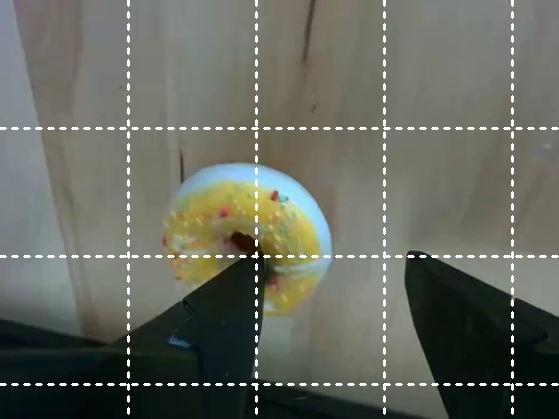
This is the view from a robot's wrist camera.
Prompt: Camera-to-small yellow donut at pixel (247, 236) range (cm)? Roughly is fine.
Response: 10 cm

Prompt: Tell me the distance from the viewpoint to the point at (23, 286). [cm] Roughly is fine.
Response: 17 cm

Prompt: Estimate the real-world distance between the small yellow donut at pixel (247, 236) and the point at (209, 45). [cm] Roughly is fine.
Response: 5 cm

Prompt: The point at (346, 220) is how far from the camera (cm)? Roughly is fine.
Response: 11 cm

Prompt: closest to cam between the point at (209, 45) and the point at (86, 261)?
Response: the point at (209, 45)

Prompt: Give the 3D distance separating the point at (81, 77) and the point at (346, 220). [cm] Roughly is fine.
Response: 9 cm

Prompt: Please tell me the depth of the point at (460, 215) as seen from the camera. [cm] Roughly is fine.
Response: 10 cm

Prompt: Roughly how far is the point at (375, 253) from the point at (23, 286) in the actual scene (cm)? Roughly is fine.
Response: 15 cm

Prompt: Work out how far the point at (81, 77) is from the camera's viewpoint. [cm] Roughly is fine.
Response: 11 cm

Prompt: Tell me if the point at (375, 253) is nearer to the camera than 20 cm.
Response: yes

